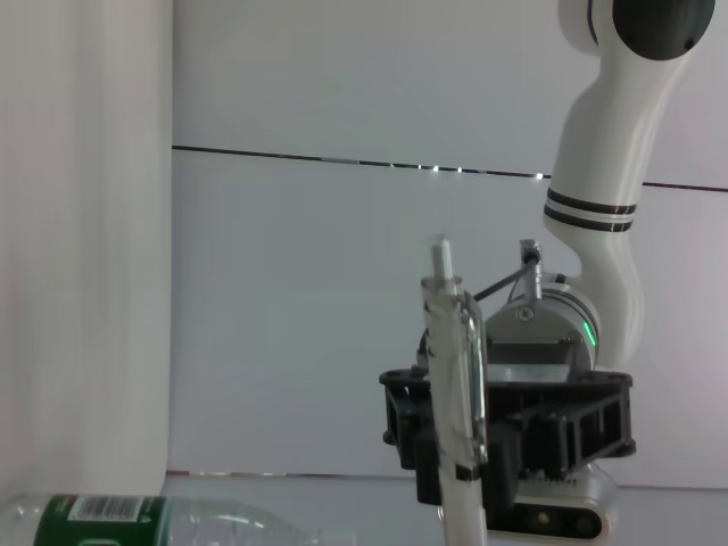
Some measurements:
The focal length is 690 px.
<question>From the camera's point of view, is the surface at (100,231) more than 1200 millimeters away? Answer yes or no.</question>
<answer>No</answer>
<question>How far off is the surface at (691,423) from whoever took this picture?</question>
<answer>About 927 millimeters</answer>
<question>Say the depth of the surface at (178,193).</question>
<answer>About 802 millimeters</answer>
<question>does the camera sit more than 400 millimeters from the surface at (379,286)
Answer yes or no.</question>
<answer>Yes</answer>
